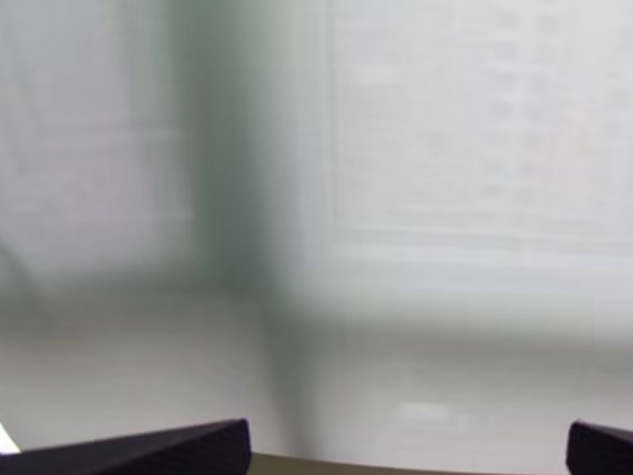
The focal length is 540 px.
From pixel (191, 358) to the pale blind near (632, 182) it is 50.1 cm.
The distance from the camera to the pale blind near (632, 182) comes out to 41.1 cm.
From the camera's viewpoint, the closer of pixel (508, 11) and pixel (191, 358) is pixel (508, 11).
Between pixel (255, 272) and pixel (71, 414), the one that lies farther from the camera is pixel (71, 414).
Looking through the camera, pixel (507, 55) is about 38.4 cm away.
